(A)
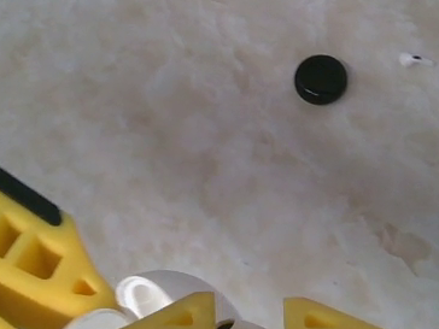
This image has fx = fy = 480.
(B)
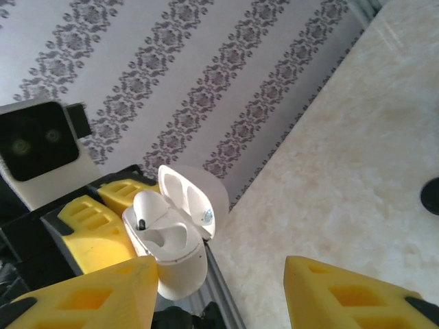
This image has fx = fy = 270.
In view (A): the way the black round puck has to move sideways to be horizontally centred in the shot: left.
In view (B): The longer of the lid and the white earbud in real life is the lid.
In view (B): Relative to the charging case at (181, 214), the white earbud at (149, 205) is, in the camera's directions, 13 millimeters to the left, 4 millimeters up and 2 millimeters back.
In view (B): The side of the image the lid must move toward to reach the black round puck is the right.
